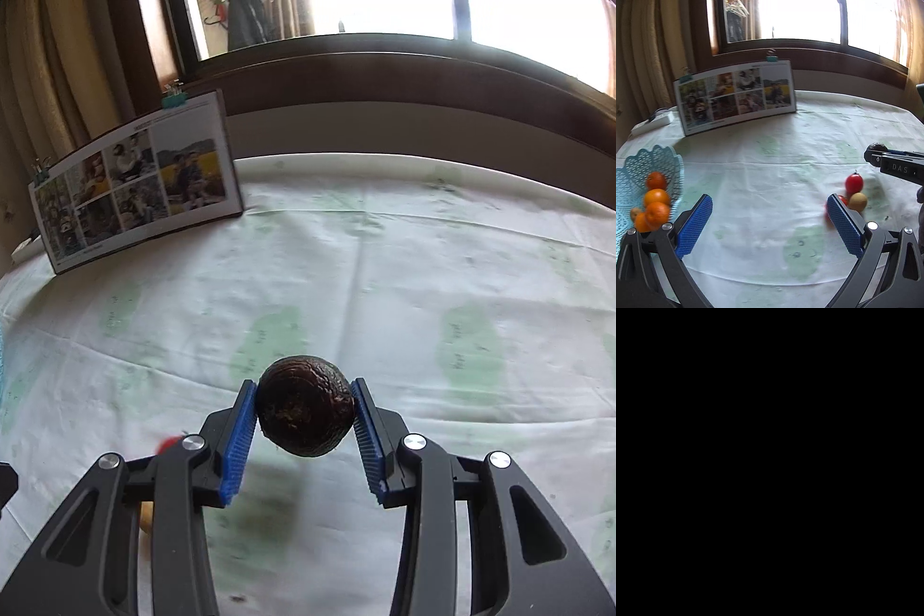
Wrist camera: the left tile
Find how much deeper pixel (439, 364) is than the dark wrinkled avocado at pixel (306, 411) in this image.
A: 3 centimeters B: 5 centimeters C: 2 centimeters
B
which is deeper pixel (302, 235) or pixel (335, 279)
A: pixel (335, 279) B: pixel (302, 235)
B
distance camera pixel (439, 524)
A: 4 centimeters B: 8 centimeters
A
Give the depth of pixel (190, 411) relative to the camera.
A: 15 centimeters B: 32 centimeters C: 7 centimeters D: 3 centimeters
A
How far is pixel (283, 544) from me, looking through this camera?
A: 3 centimeters B: 19 centimeters C: 5 centimeters D: 10 centimeters
D
I'd like the distance from the camera to pixel (153, 210).
A: 59 centimeters B: 28 centimeters
B
